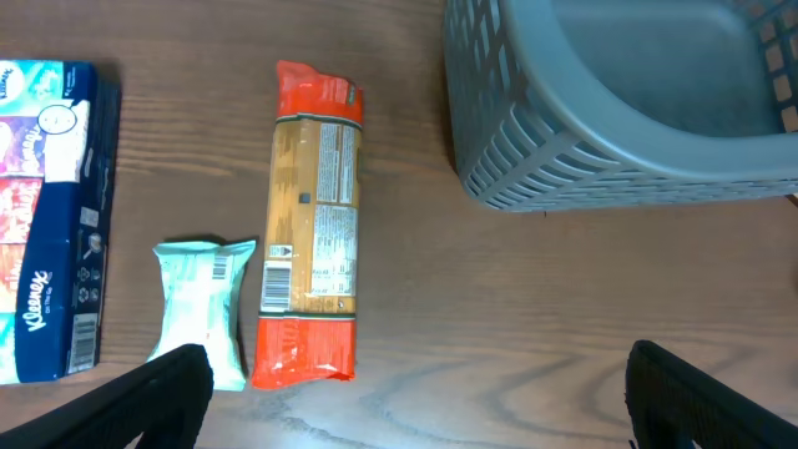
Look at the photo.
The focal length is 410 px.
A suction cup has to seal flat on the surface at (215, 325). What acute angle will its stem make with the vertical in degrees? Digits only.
13
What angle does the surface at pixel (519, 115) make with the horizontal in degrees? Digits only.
84
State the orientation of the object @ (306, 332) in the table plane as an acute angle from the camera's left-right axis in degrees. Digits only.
89
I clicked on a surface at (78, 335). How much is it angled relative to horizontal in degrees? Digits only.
89
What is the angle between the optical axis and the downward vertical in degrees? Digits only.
12
